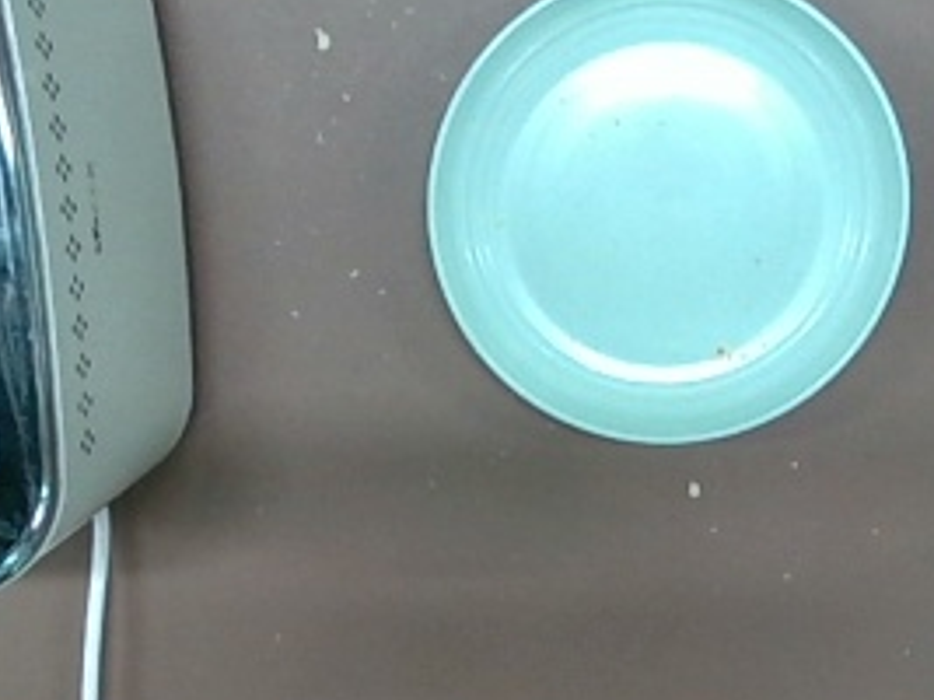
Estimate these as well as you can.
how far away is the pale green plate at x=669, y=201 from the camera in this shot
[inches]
Estimated at 22.7 in.

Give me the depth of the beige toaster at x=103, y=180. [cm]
Its depth is about 48.1 cm.

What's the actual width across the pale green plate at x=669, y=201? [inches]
About 7.8 in, judging by the image.

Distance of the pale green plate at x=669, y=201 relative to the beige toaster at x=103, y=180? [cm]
They're about 23.2 cm apart.

